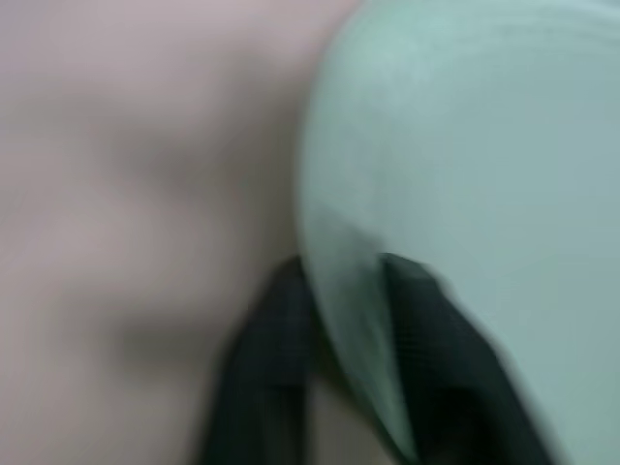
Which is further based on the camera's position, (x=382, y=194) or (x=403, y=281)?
(x=382, y=194)

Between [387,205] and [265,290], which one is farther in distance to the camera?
[387,205]

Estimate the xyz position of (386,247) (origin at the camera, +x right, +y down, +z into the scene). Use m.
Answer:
(0.019, 0.004, 0.101)

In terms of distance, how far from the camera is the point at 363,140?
11.4 centimetres

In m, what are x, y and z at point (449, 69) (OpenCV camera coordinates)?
(0.046, -0.055, 0.128)

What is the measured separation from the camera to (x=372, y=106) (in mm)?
117

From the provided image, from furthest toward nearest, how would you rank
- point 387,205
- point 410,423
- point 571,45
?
point 571,45
point 387,205
point 410,423

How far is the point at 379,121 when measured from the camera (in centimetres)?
11.7

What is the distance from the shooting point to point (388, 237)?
4.06 inches

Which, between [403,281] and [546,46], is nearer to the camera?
[403,281]

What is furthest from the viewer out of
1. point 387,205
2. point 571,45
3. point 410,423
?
point 571,45

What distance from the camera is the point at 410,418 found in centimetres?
7.5

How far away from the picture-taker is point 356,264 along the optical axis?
9.5cm

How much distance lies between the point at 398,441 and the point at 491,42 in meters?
0.134

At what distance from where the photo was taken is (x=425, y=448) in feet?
0.234

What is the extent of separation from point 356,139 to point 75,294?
8.8cm

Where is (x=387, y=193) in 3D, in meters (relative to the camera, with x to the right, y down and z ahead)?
(0.022, -0.011, 0.110)

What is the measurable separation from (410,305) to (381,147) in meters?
0.056

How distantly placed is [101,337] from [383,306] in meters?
0.071

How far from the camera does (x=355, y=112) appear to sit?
115 mm

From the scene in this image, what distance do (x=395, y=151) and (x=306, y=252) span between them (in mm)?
44

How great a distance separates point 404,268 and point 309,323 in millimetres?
26

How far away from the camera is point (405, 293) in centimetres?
7.8
